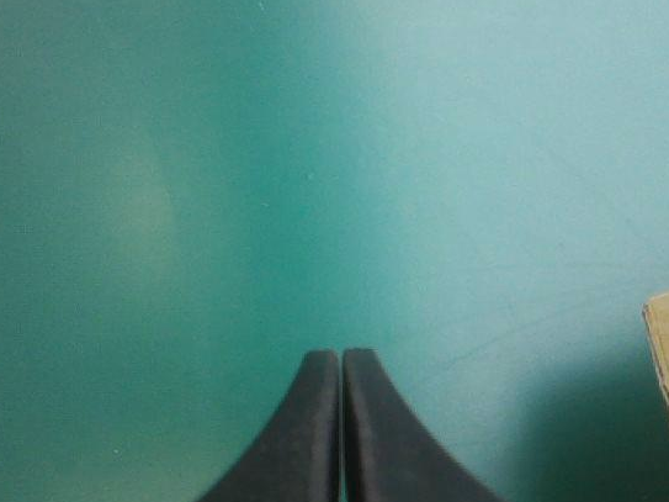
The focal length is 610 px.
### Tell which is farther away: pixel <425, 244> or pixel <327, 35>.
Pixel <327, 35>

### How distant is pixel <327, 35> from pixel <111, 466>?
~27.3 cm

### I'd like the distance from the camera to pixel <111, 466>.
~31.0 cm

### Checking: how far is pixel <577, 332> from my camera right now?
~30.1 cm

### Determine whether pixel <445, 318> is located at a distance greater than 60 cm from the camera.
No

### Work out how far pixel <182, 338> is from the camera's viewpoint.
~32.7 cm

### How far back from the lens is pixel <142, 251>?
~34.6 cm

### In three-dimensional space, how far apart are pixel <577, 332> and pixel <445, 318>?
~6.3 cm

